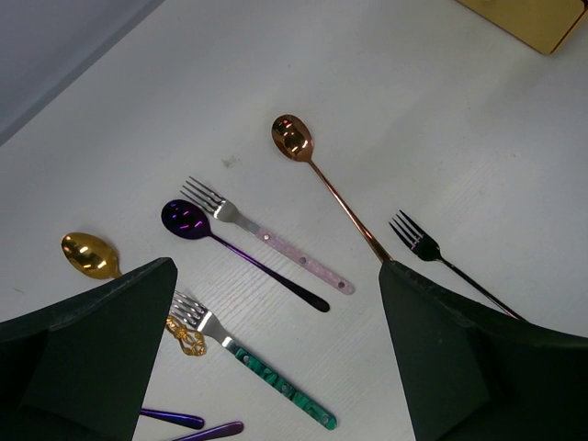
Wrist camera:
1. Which is nearer to bumping into the bottom border of the picture: the copper spoon located at (292, 138) or the pink-handled fork located at (276, 246)?
the pink-handled fork
2. If the copper spoon located at (292, 138) and the purple spoon located at (188, 219) were packed into a tray keeping their left-to-right order from the photo, which end would the copper spoon located at (292, 138) go in, right or left?
right
3. If the purple spoon located at (188, 219) stays put and the gold spoon located at (89, 253) is nudged so they separate, which way is the gold spoon located at (89, 253) nudged, right or left, as the camera sees it?
left
4. Is pulling the black fork located at (418, 241) to the right in the photo a way to move it away from the pink-handled fork located at (276, 246)?
yes
5. If the copper spoon located at (292, 138) and the black fork located at (418, 241) were packed into a tray keeping their left-to-right order from the photo, which end would the copper spoon located at (292, 138) go in, left or right?
left
6. If the image were rotated 90 degrees counterclockwise, would the gold spoon located at (89, 253) be below or above the teal-handled fork located at (276, 381)?
below
